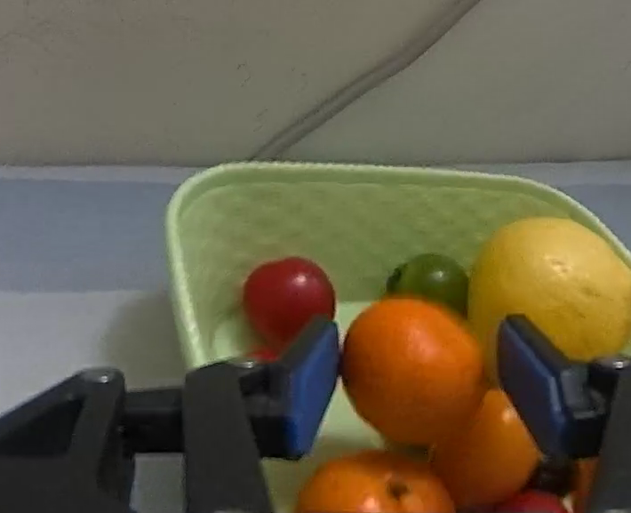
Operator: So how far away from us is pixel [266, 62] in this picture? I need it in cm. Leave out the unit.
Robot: 27.0
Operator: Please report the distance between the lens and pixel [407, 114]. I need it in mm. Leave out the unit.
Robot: 323
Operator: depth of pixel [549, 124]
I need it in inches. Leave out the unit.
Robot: 14.7
